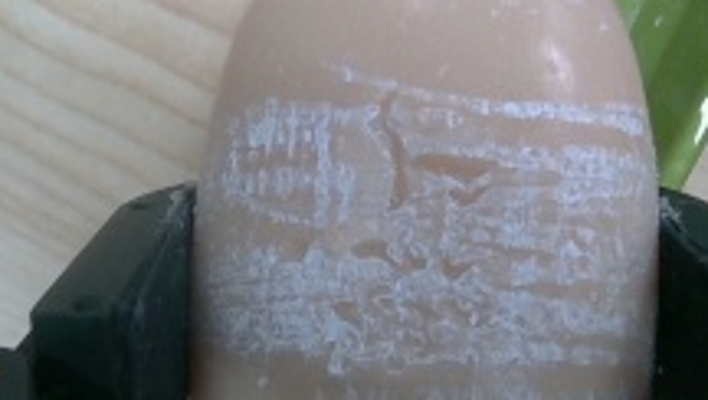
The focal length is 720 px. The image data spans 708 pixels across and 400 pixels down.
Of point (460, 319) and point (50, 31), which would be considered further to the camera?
point (50, 31)

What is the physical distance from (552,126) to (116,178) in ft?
0.44

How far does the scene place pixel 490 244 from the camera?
0.209 ft

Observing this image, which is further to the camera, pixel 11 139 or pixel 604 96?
pixel 11 139

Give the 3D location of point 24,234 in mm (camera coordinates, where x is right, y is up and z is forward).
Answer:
(-82, -9, 178)

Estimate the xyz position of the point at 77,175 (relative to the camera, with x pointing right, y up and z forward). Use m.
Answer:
(-0.067, 0.006, 0.175)

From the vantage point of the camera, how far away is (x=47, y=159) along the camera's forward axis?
0.17 meters

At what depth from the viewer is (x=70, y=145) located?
0.17 meters

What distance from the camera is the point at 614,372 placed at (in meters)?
0.07

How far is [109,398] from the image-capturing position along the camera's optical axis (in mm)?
65

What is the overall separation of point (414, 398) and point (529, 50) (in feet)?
0.11

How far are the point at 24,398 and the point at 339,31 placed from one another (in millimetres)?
43

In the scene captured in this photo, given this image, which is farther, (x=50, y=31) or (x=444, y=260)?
(x=50, y=31)

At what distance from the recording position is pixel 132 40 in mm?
171

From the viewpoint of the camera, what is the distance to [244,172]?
2.75 inches

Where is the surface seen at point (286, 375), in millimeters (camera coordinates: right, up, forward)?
(-7, -17, 70)

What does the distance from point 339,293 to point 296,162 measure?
13 mm

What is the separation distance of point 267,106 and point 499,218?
24 millimetres

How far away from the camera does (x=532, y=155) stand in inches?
2.46

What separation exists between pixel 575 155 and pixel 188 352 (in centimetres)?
4.7

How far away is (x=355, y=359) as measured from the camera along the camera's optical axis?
0.223ft
